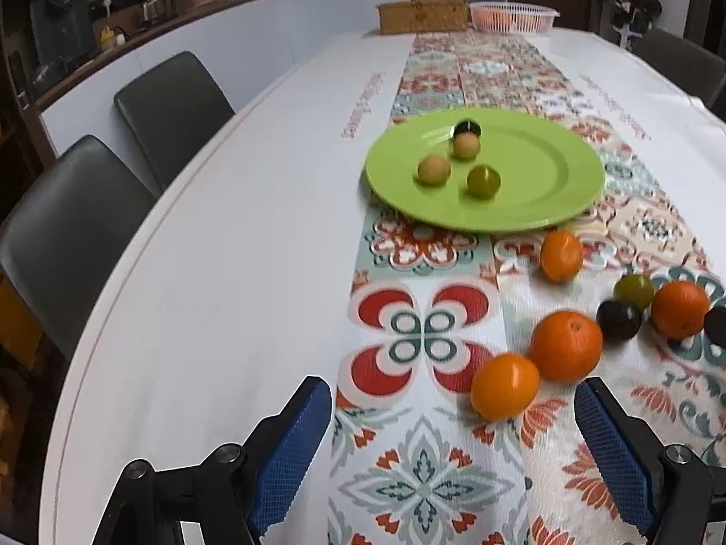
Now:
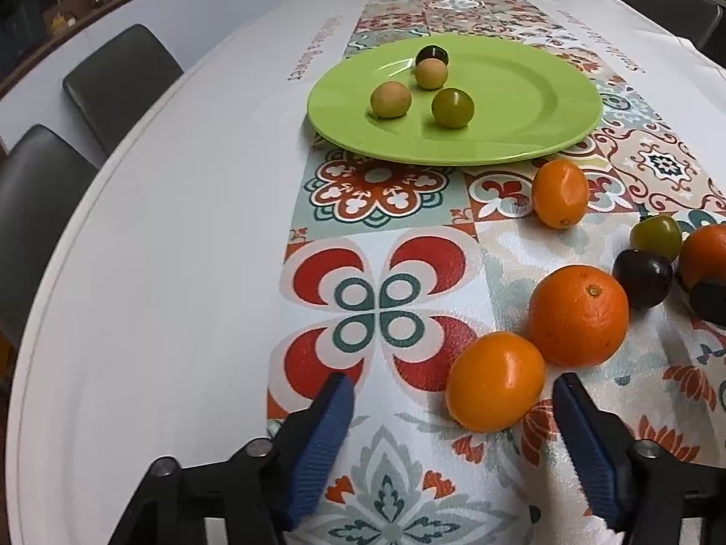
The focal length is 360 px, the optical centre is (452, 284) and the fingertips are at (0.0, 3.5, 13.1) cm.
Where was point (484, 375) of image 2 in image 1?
[497, 379]
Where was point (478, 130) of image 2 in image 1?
[503, 199]
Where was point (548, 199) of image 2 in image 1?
[552, 260]
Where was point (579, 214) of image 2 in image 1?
[575, 272]
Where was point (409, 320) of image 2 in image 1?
[446, 343]
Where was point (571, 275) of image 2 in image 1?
[561, 316]
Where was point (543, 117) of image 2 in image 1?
[556, 189]
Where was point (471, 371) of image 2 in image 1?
[488, 378]
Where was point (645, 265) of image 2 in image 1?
[620, 312]
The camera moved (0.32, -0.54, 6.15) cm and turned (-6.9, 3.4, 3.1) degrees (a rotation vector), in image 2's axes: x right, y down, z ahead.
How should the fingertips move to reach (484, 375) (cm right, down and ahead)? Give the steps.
Same point in image 1: (497, 379)
Lens distortion: small
Corrected for the turn = (497, 379) rotated by (6.9, -3.4, -3.1) degrees = (478, 332)
Disparity in y = 332 − 375 = -43 px
Pixels from centre = 332 − 284 = 48 px
Depth = (focal length × move down − pixels from centre × move ahead) ÷ disparity = (360 × (-0.54) − 48 × 6.15) ÷ (-43) = (-194.4 − 295.2) ÷ (-43) = -489.6 ÷ (-43) = 11.4 cm
Right of the camera = (x − centre x) × depth ÷ focal length = (484 − 452) × 11.4 ÷ 360 = 1.0 cm
Down from the camera = (y − centre y) × depth ÷ focal length = (375 − 284) × 11.4 ÷ 360 = 2.9 cm
Offset = (right, down, depth) − fingertips = (1.0, 2.9, 11.4) − (0.0, 3.5, 13.1) = (1.0, -0.6, -1.7) cm
Between the fingers? yes
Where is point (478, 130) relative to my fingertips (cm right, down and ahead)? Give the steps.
Same point in image 1: (503, 199)
Lens distortion: too large to triangulate
Estimated depth ≈ 22.2 cm
Right of the camera ≈ 1.7 cm
Down from the camera ≈ -10.2 cm
Offset = (right, down, depth) − fingertips = (1.7, -10.2, 22.2) − (0.0, 3.5, 13.1) = (1.7, -13.7, 9.1) cm
Between the fingers? no
